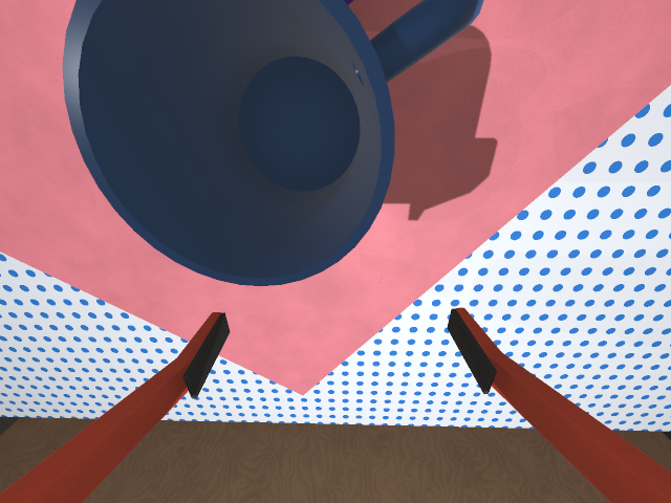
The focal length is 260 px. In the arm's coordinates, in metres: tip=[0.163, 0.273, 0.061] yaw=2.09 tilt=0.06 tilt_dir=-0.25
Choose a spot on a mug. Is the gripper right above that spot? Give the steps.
Mug: at (243, 124)
Going straight down, the gripper lands at: (341, 236)
Error right in the image ≈ -0.053 m
Error up in the image ≈ 0.071 m
Image right, in the arm's axes = (cos(yaw), sin(yaw)) = (cos(2.09), sin(2.09)) = (-0.496, 0.868)
Image up, in the arm's axes = (-sin(yaw), cos(yaw)) = (-0.868, -0.496)
Move = error right · image right + error up · image up = -0.053 · (-0.496, 0.868) + 0.071 · (-0.868, -0.496) = (-0.035, -0.081) m
New position = tip + move = (0.163, 0.273) + (-0.035, -0.081) = (0.128, 0.192) m
Distance to move = √((-0.035)² + (-0.081)²) = 0.088 m
Lined up (within 0.02 m)? 0.088 ≥ 0.02, so no
